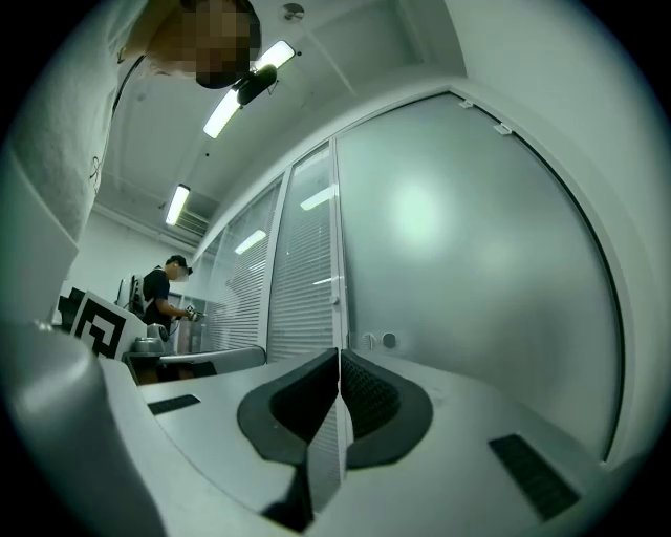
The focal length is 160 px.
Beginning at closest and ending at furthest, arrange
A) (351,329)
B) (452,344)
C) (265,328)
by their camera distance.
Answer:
(452,344) → (351,329) → (265,328)

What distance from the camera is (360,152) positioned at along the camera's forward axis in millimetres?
728

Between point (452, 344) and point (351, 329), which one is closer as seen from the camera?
point (452, 344)

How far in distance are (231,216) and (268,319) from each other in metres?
1.632

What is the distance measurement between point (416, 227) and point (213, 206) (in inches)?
155.61

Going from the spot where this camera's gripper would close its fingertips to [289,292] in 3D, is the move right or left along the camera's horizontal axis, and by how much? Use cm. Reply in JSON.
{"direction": "left", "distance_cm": 19.8}

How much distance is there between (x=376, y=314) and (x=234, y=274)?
44.15 inches

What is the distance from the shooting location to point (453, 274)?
1.188 ft

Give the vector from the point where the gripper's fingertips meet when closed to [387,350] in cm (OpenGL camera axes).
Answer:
(14.6, -17.5, -29.1)

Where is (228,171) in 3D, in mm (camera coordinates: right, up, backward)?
(-1926, 1716, -2222)

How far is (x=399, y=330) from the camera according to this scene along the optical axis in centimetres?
39.7

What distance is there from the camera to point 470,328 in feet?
0.986

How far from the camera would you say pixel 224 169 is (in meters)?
2.172

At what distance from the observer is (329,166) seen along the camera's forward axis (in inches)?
32.60

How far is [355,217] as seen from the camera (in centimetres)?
60.6

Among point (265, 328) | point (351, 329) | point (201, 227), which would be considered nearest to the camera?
point (351, 329)

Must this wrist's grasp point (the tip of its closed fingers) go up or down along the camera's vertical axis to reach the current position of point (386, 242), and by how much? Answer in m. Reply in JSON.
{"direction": "up", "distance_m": 0.137}

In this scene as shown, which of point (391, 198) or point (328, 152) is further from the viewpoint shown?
point (328, 152)

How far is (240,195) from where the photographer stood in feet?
5.769

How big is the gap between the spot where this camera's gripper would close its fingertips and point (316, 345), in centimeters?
46.3

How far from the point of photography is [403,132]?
23.92 inches

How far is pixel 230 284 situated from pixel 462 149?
1579mm

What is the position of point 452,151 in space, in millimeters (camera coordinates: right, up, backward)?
(442, 447, -443)

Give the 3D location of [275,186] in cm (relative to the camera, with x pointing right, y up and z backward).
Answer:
(-52.5, 70.0, -121.2)

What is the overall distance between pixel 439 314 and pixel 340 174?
2.507 feet

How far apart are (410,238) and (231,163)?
3.109 metres

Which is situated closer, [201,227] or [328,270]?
[328,270]
